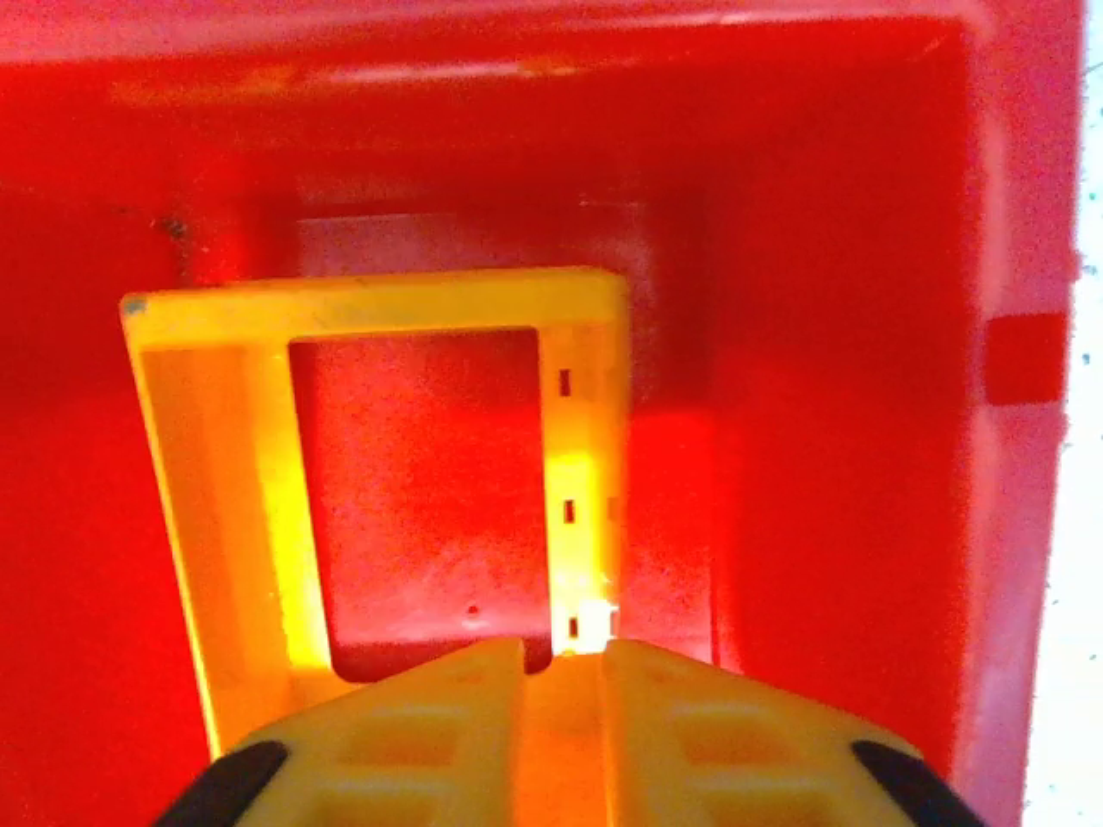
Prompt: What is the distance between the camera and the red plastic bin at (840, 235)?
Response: Roughly 7.1 cm.

